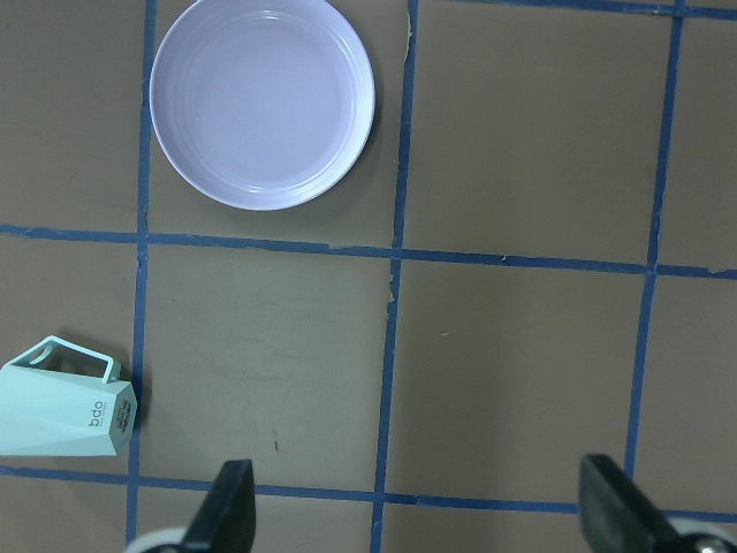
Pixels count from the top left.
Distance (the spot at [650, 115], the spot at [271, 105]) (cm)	35.1
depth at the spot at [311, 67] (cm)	49.2
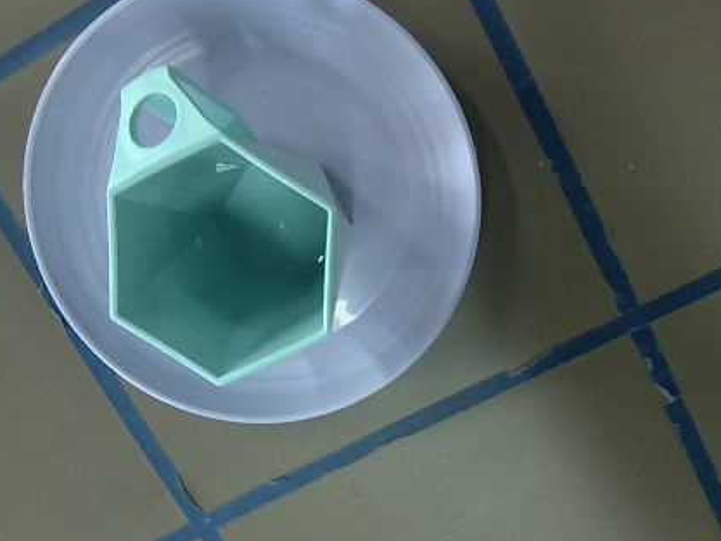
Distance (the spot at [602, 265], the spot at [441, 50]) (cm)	12.2
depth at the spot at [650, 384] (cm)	37.7
